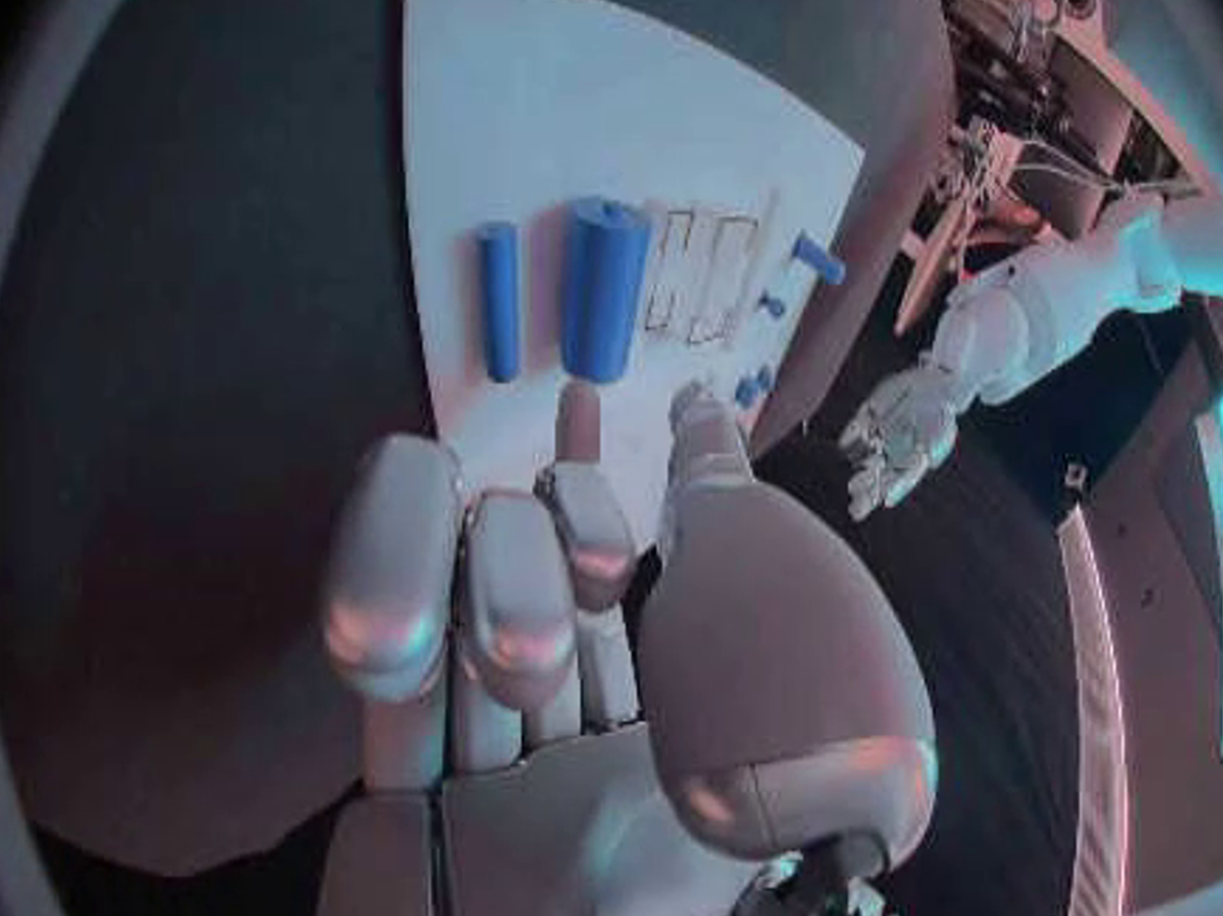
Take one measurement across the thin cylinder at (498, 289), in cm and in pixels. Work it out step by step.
Physical span ≈ 4.8 cm
Edge pixels: (498, 224), (498, 381)
Apparent span = 381 - 224 = 157 px
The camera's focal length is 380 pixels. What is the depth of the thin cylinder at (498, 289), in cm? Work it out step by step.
Distance = focal length · physical span / apparent span = 380 · 4.8 / 157 = 11.6 cm
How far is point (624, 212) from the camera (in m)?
0.13
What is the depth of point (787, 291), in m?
0.31
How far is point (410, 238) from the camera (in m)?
0.10
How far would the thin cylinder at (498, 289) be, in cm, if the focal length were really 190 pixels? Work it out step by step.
Distance = focal length · physical span / apparent span = 190 · 4.8 / 157 = 5.8 cm
